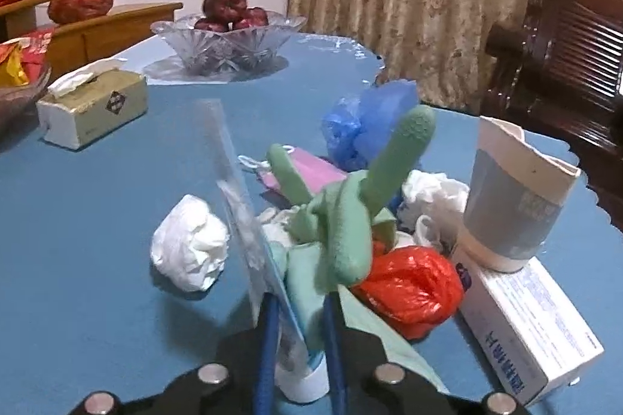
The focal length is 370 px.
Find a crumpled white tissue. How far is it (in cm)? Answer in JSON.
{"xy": [190, 243], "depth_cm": 18.9}
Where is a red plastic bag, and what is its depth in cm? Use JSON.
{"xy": [407, 286], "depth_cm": 16.8}
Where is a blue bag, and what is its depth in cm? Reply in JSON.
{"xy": [357, 123], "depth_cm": 28.5}
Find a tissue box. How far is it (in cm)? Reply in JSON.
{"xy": [90, 107], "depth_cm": 33.7}
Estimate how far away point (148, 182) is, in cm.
30.3
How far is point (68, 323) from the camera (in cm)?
18.1
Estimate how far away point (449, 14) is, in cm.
174.4
